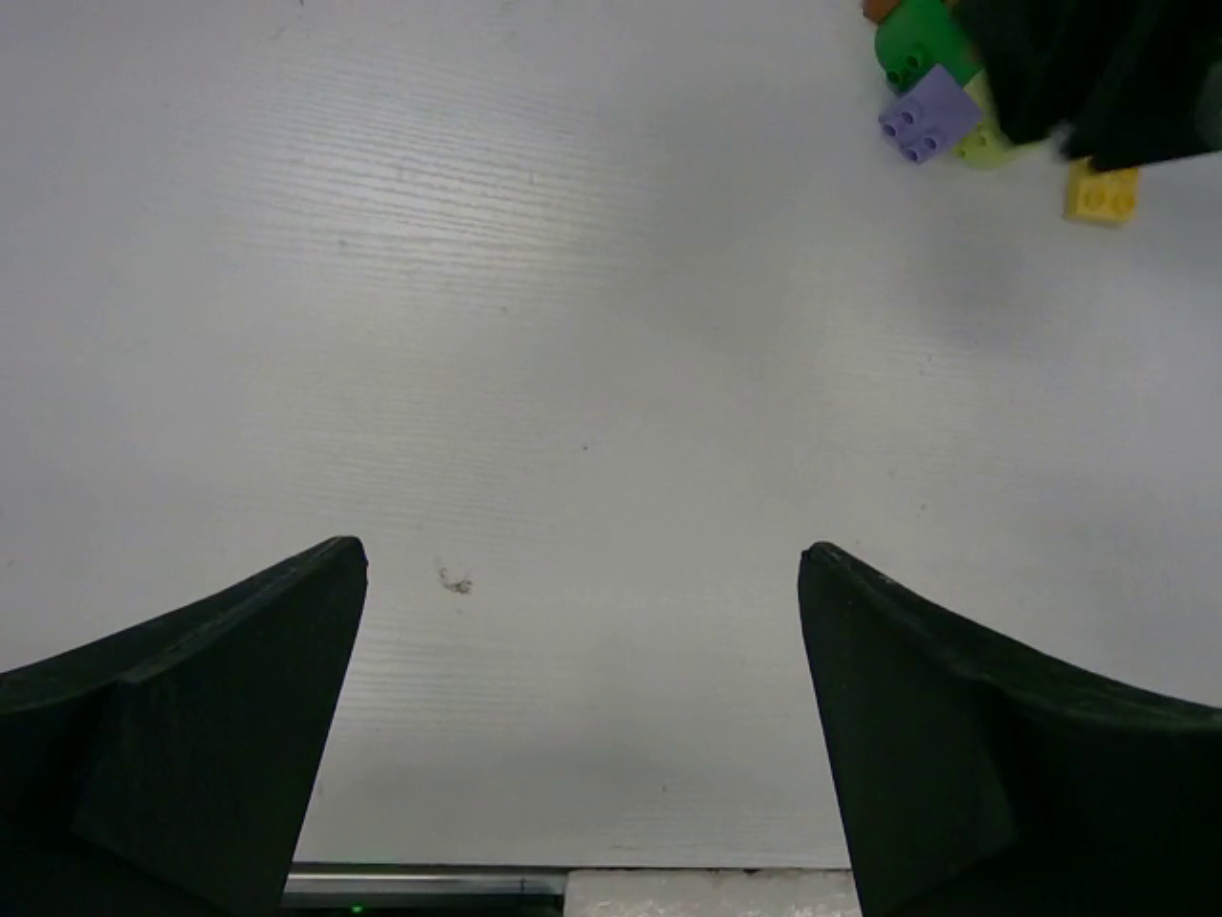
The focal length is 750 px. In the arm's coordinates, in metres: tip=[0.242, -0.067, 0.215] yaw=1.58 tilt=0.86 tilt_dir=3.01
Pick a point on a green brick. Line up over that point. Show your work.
Green brick: pixel (919, 37)
Where the gripper would land: (522, 490)
Error right in the picture: about 0.172 m
Error up in the picture: about 0.203 m
Picture right, in the arm's axes = (cos(yaw), sin(yaw)) = (cos(1.58), sin(1.58)) = (-0.009, 1.000)
Picture up, in the arm's axes = (-sin(yaw), cos(yaw)) = (-1.000, -0.009)
Move = error right * picture right + error up * picture up = 0.172 * (-0.009, 1.000) + 0.203 * (-1.000, -0.009) = (-0.205, 0.170) m
New position = tip + move = (0.242, -0.067) + (-0.205, 0.170) = (0.037, 0.103) m
Length of the move = sqrt((-0.205)^2 + 0.170^2) = 0.266 m
Lined up before the move (within 0.02 m)? 0.266 >= 0.02, so no
